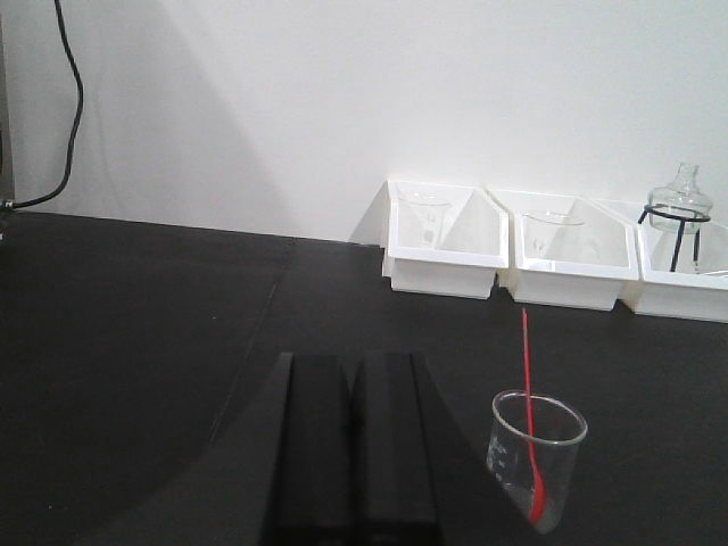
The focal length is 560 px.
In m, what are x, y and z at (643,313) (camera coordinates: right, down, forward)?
(0.380, 0.084, 0.737)

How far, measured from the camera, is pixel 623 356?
2.014 ft

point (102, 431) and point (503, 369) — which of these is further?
point (503, 369)

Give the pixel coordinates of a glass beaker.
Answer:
(540, 456)

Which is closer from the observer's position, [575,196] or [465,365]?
[465,365]

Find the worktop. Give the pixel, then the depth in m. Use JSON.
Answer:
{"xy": [138, 342], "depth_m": 0.534}

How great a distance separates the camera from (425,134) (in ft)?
2.88

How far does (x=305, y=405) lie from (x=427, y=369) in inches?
0.98

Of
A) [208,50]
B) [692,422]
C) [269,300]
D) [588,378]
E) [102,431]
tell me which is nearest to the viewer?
[102,431]

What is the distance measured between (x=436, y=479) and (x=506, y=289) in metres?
0.73

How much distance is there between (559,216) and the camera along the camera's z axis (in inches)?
34.51

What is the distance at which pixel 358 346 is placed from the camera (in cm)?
57.2

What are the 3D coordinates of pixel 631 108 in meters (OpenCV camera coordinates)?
(0.428, -0.215, 0.864)

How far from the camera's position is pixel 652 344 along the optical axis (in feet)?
2.14

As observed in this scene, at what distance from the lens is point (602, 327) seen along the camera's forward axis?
682 mm

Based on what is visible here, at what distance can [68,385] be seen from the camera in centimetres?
45.7

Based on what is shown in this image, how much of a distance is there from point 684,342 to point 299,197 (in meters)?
0.56

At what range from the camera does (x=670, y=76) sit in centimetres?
85.0

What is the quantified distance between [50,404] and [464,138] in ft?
2.20
